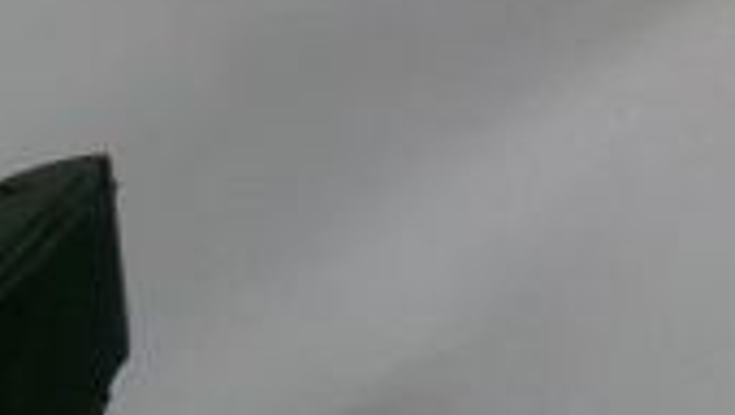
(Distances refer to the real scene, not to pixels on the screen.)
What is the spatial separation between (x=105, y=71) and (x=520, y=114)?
85mm

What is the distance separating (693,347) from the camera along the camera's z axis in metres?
0.161

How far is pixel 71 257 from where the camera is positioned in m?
0.084

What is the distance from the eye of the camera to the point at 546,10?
209mm

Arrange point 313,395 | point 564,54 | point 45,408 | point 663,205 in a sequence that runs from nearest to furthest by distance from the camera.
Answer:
point 45,408, point 313,395, point 663,205, point 564,54

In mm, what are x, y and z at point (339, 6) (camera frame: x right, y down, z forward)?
(-6, -45, 207)

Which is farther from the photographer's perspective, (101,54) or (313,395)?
(101,54)

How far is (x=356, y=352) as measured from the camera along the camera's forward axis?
16.0cm

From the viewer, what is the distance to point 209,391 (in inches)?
6.11

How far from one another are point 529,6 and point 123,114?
0.301ft

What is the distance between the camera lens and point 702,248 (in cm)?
17.3

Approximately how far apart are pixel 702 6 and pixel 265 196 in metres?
0.112

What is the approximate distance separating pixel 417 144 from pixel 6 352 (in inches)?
4.70

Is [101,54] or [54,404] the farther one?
[101,54]

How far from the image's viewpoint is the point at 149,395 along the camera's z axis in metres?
0.155

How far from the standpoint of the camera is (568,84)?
0.642 feet

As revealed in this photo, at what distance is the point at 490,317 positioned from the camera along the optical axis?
0.539 ft

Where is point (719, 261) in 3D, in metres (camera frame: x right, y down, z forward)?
(0.066, 0.010, 0.172)

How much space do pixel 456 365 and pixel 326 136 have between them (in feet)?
0.177

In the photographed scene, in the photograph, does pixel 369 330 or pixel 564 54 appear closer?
pixel 369 330

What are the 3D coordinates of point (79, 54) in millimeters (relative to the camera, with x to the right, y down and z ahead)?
(-59, -32, 197)

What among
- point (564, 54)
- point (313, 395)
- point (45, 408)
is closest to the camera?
point (45, 408)
